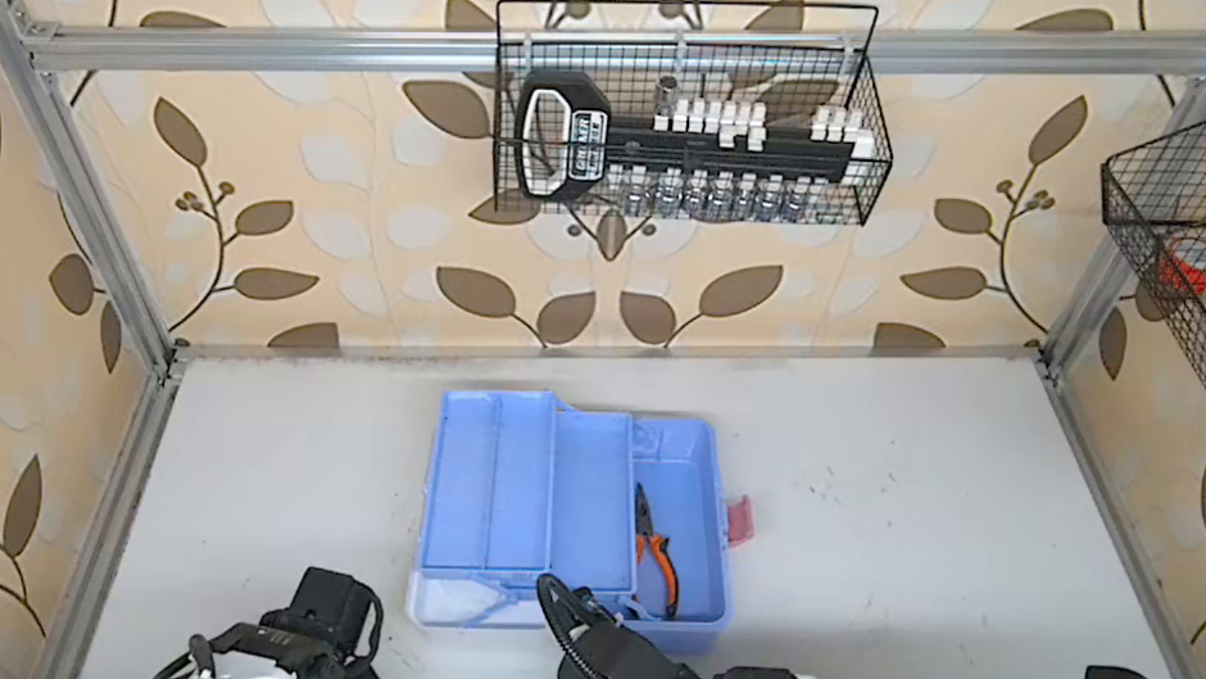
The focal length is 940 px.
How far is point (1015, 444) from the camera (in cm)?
114.8
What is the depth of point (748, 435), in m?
1.15
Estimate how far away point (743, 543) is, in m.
0.99
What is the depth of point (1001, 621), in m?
0.98
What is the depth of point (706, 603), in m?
0.99
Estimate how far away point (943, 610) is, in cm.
99.6
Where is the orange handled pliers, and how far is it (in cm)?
(647, 542), 103.2 cm
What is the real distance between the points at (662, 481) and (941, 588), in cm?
32.0
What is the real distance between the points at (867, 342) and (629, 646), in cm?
74.8
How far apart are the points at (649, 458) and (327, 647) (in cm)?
53.2
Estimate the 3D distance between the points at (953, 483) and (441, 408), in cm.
60.1
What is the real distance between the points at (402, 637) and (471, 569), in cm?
14.4
